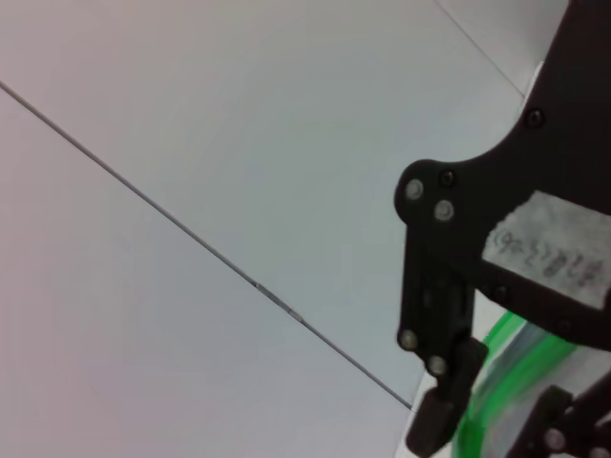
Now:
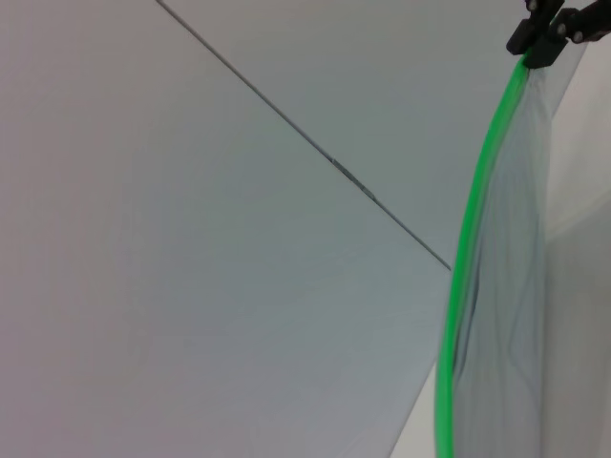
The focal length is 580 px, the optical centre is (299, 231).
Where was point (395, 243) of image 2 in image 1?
[329, 370]
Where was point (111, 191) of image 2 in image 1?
out of view
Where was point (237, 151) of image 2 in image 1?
[148, 285]
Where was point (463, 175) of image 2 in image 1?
[395, 287]
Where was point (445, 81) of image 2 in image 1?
[370, 192]
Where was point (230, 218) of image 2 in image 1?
[141, 364]
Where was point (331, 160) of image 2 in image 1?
[255, 285]
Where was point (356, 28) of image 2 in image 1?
[275, 144]
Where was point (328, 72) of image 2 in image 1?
[248, 192]
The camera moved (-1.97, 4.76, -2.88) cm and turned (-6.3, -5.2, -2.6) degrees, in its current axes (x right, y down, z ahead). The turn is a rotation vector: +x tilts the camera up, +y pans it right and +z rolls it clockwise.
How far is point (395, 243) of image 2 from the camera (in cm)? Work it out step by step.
Same point in image 1: (329, 370)
Lens distortion: small
With the camera's turn undone = (329, 370) rotated by (6.3, 5.2, 2.6) degrees = (376, 307)
Parallax in y = 307 - 243 = 64 px
Pixels from centre = 307 - 231 = 76 px
Depth = (focal length * move down - pixels from centre * move ahead) / parallax = (580 * 4.76 - 76 * (-2.88)) / 64 = (2760.8 - (-218.88)) / 64 = 2979.68 / 64 = 46.6 cm
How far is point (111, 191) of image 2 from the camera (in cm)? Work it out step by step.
Same point in image 1: out of view, so can't triangulate
Depth by eye ≈ 37.9 cm
